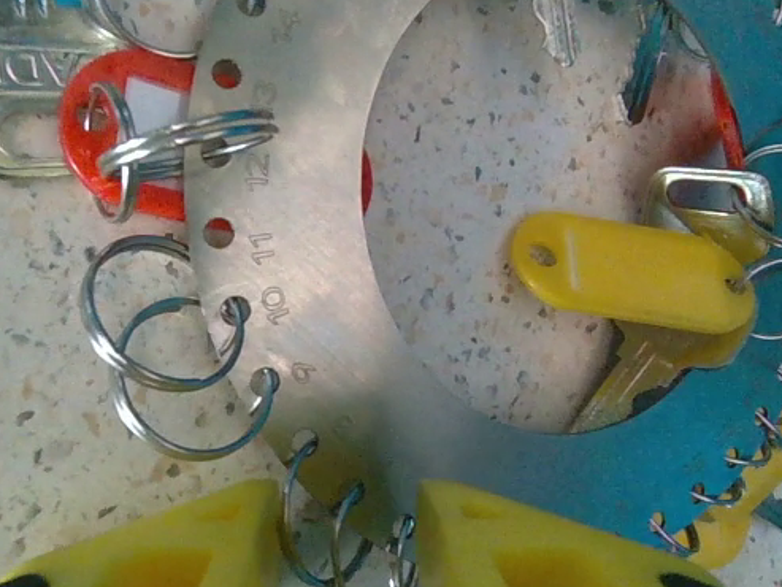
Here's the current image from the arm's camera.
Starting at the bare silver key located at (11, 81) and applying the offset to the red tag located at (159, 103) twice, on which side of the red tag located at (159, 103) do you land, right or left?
Right.
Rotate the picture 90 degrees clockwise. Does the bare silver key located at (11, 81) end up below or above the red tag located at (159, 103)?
Above.
